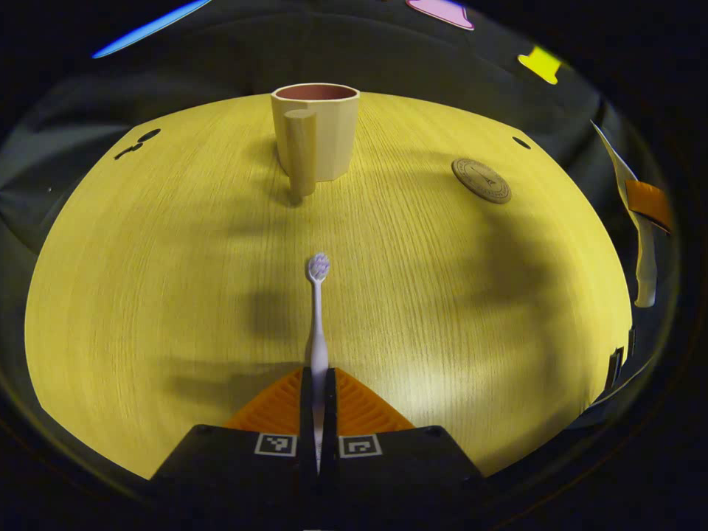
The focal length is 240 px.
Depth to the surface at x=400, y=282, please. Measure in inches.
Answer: 7.1
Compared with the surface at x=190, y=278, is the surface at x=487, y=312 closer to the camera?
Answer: no
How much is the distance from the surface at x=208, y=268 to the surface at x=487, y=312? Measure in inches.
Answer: 9.3
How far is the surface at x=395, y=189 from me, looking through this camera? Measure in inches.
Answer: 9.0
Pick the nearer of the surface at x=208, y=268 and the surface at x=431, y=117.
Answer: surface at x=208, y=268
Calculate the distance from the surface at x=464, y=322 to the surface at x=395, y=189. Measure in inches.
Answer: 6.2
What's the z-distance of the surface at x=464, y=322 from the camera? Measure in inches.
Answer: 6.7
